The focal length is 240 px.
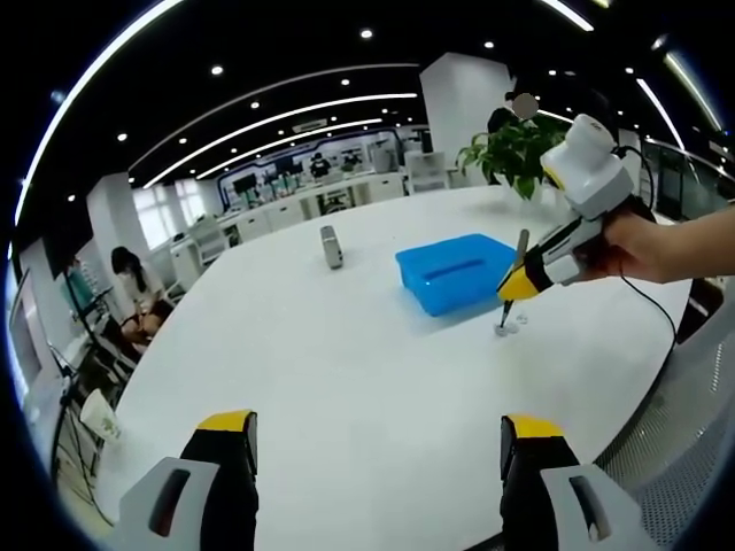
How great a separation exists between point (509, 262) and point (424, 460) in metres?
0.304

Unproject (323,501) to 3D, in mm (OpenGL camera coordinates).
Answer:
(-46, -160, -139)

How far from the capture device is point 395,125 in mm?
4485

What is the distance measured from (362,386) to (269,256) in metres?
0.600

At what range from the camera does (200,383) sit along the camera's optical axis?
0.265 m

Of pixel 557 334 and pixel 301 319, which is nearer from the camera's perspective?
pixel 557 334

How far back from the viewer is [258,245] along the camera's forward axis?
857 mm

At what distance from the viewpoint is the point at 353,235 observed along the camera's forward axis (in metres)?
0.680

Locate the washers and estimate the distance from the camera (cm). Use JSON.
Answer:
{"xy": [511, 328], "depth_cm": 26.3}

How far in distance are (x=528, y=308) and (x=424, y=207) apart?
65.6 cm

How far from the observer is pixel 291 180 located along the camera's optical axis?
4670mm

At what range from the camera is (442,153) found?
8.506ft

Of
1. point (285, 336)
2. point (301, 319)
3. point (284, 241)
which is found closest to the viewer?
point (285, 336)

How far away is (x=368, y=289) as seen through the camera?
0.403m

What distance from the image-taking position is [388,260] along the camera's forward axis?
0.490 metres

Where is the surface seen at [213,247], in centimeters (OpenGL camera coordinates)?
(-194.3, 59.9, -226.1)

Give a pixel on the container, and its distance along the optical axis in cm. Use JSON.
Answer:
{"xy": [454, 272], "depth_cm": 39.1}

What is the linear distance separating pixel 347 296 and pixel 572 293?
14.39 inches

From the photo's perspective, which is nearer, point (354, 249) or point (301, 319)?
point (301, 319)
